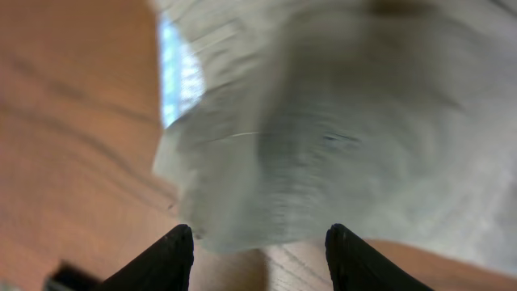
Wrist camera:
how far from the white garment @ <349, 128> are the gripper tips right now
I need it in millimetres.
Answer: 156 millimetres
